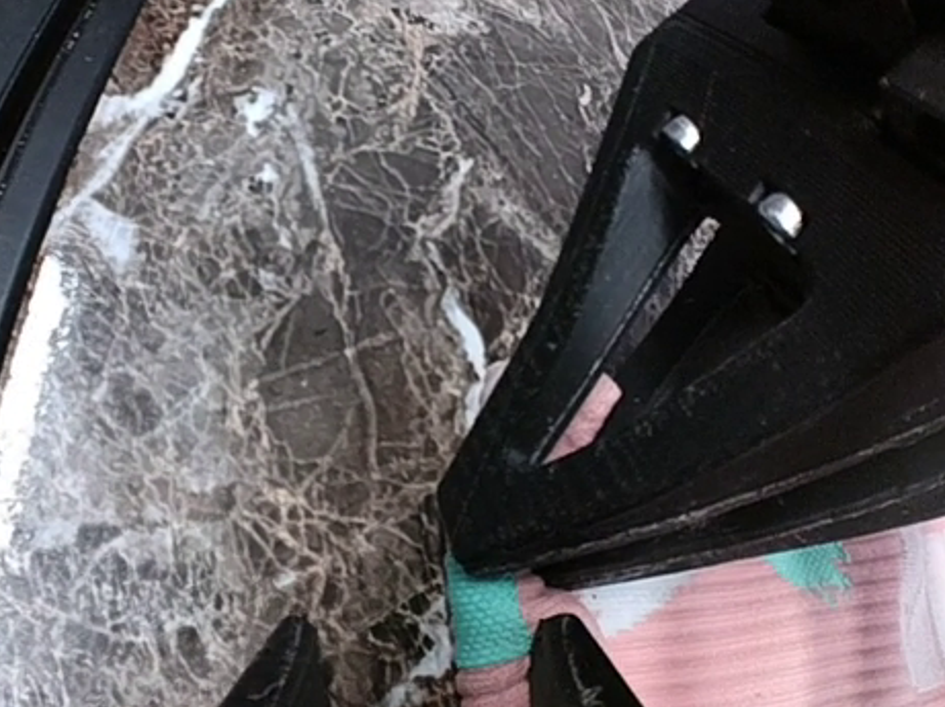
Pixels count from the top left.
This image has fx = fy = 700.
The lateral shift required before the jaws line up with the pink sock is 8.9 cm right.
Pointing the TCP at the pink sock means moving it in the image down.
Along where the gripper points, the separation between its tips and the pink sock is 0.9 cm.
